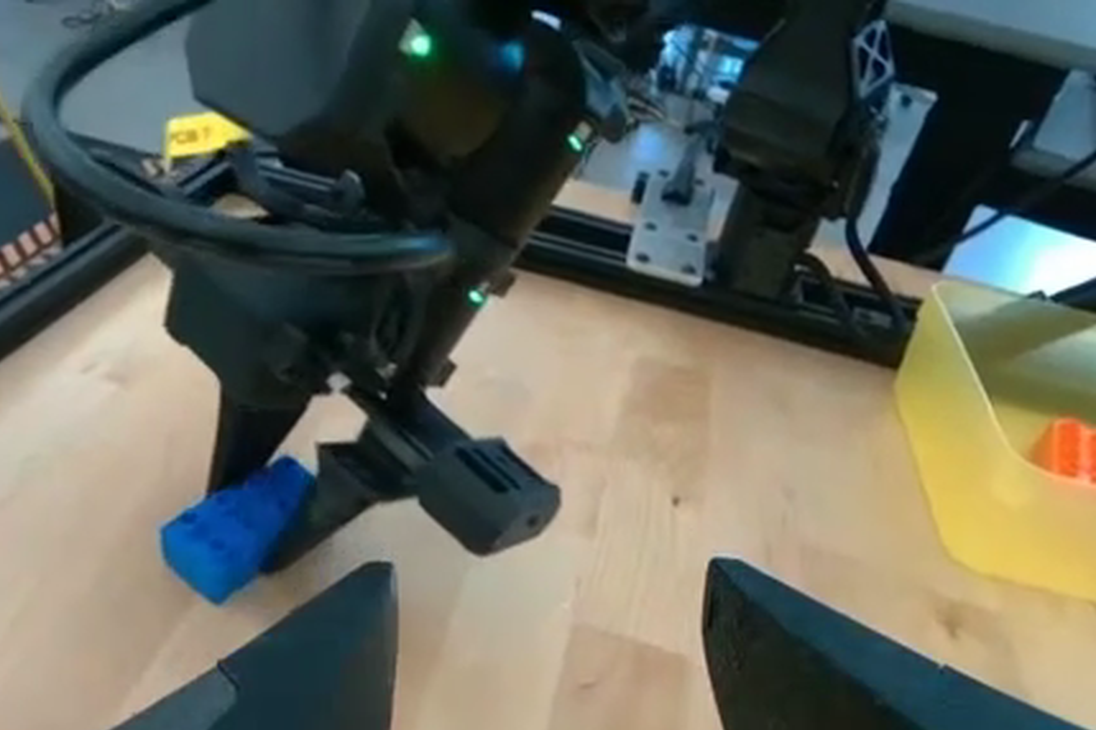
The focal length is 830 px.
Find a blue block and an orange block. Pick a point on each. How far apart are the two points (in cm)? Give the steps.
Blue block: at (220, 537), depth ~ 31.2 cm
Orange block: at (1071, 447), depth ~ 44.2 cm
Gap in the image plane ~ 42.0 cm
Depth gap = 44.2 - 31.2 = 13.0 cm
Straight-line distance = sqrt(gap in the image plane**2 + depth gap**2) = sqrt(42.0**2 + 13.0**2) = 44.0 cm
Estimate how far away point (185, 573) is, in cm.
31.0
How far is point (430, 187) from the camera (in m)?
0.227
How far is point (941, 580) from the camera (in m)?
0.381
